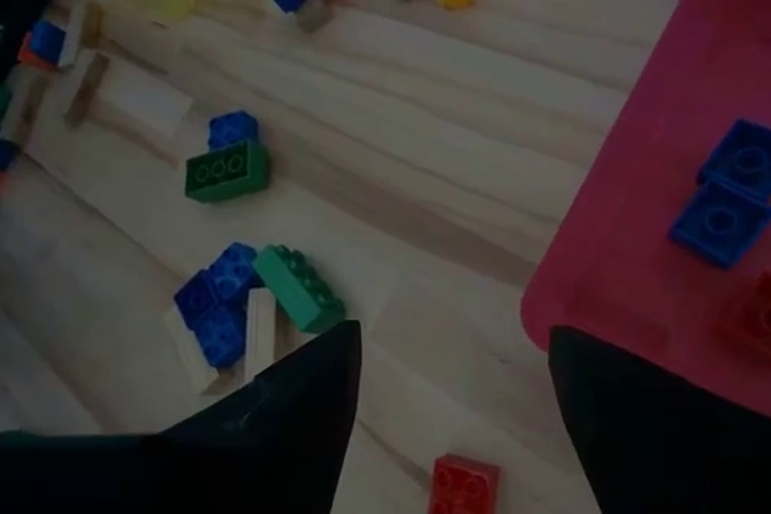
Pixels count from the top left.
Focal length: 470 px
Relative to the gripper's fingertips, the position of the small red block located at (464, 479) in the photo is lower.
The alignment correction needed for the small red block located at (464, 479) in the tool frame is 1.5 cm right and 14.2 cm down.
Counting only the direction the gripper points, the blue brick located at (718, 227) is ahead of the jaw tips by 12.1 cm.
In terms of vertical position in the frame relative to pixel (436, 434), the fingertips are further up.
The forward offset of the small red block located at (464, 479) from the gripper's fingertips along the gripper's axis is 9.5 cm.
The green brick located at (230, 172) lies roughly 29.9 cm from the fingertips.
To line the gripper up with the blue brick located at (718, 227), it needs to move 13.7 cm right.
